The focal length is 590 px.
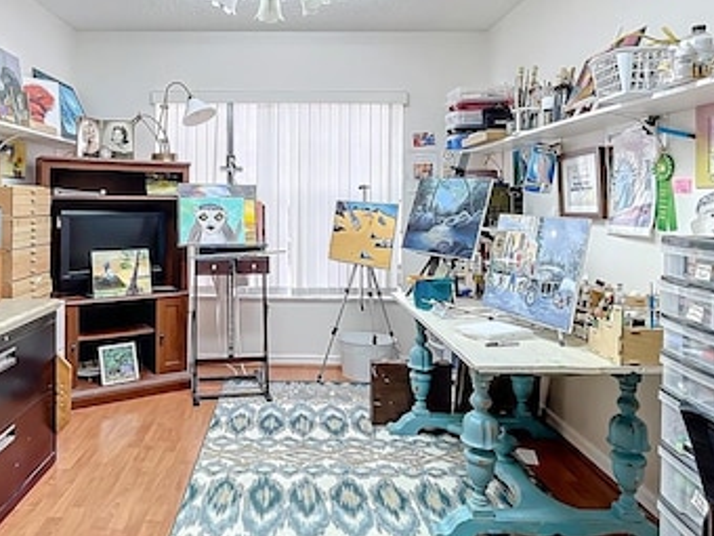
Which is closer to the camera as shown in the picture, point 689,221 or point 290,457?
point 689,221

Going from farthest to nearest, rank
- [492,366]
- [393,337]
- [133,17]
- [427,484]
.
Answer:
1. [393,337]
2. [133,17]
3. [427,484]
4. [492,366]

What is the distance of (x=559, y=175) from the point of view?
3.50 m

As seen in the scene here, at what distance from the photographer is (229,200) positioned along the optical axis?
4.03 meters

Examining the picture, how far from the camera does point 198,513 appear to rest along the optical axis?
258 centimetres

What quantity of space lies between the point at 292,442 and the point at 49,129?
2427mm

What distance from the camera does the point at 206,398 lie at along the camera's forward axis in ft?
13.0

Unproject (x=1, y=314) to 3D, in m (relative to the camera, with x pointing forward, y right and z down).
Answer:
(2.45, -1.56, 0.20)

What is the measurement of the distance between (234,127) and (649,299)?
3.10 metres

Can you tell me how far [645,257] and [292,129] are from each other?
2695mm

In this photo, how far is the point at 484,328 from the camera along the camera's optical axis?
2.80 metres

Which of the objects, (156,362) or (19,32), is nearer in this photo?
(19,32)

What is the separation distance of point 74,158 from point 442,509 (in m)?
2.99

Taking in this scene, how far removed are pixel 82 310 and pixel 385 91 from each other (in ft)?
9.09

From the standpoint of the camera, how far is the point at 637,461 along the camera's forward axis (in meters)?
2.54

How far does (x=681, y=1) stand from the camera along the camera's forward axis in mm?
2393

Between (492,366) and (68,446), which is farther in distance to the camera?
(68,446)

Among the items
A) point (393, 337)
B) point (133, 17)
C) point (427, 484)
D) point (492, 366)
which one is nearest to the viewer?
point (492, 366)

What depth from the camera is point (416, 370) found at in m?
3.62

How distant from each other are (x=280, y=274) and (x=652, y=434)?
2.70 meters

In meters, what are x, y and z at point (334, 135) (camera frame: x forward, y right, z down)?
(4.61, -0.19, -1.05)

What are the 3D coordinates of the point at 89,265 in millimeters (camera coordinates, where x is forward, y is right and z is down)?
(3855, -1832, -18)

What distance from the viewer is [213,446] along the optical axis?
3.25 metres
